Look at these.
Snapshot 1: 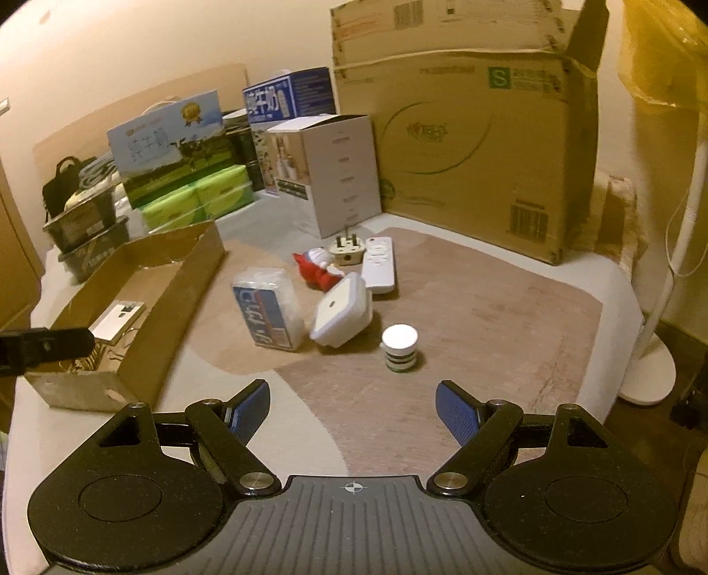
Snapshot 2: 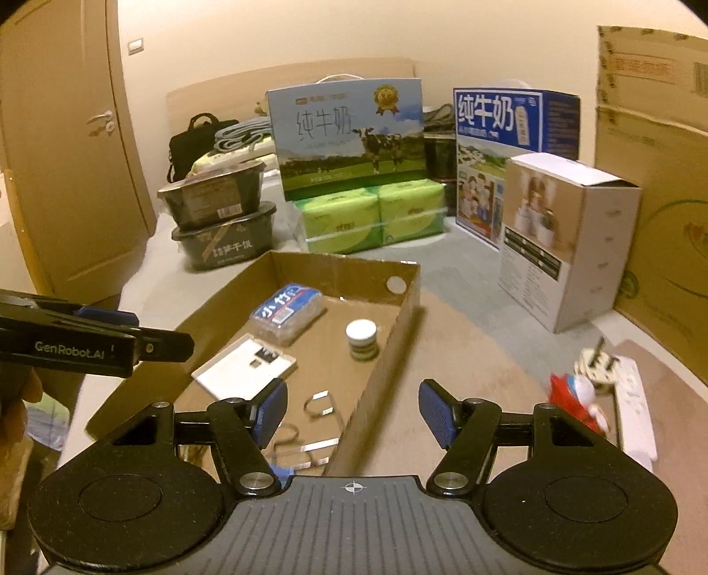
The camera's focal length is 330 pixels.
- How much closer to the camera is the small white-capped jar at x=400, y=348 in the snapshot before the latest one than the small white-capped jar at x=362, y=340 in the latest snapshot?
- 5.1 cm.
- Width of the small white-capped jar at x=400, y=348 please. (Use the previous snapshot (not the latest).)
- 2.9 cm.
